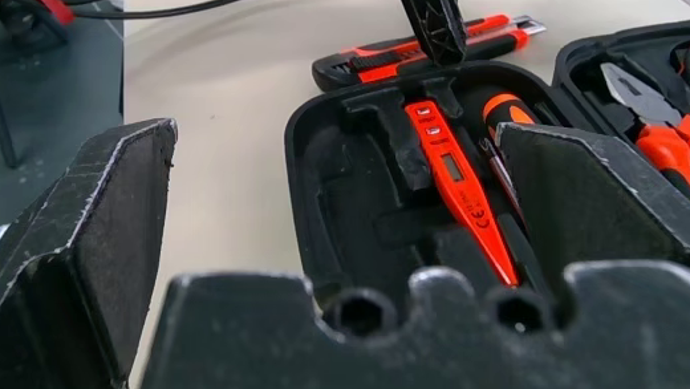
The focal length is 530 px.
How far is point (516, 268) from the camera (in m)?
0.210
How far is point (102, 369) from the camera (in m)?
0.067
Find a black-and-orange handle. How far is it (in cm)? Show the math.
Location: (458, 183)
Endpoints: (444, 204), (480, 187)
Span in pixels = √((480 - 444)² + (204 - 187)²) = 40 px
True span ≈ 1.8 cm
Distance from the camera = focal length · true span / span in pixels = 530 · 1.8 / 40 = 23.9 cm
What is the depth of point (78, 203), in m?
0.063
